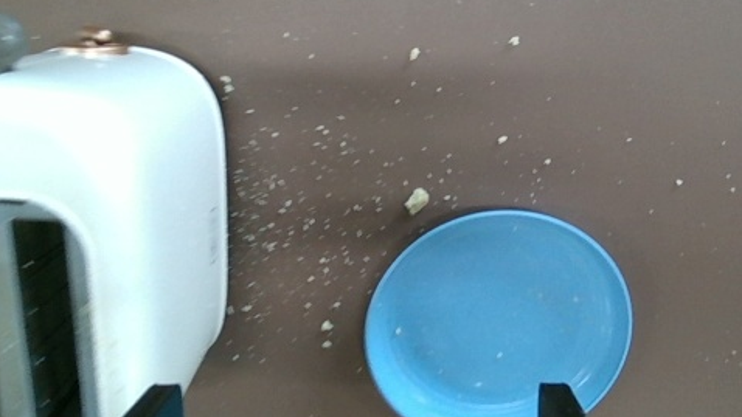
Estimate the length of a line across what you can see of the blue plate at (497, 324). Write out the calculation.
Real span ~ 19.8 cm
Edge pixels: (380, 393), (614, 261)
Apparent span = sqrt((614 - 380)**2 + (393 - 261)**2) = 269 px
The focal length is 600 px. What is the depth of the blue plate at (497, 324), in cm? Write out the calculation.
Distance from the camera = focal length * real span / apparent span = 600 * 19.8 / 269 = 44.2 cm
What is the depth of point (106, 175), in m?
0.265
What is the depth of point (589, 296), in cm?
45.4
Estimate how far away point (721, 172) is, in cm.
44.1
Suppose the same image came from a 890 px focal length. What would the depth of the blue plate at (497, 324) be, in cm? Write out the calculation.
Distance from the camera = focal length * real span / apparent span = 890 * 19.8 / 269 = 65.5 cm
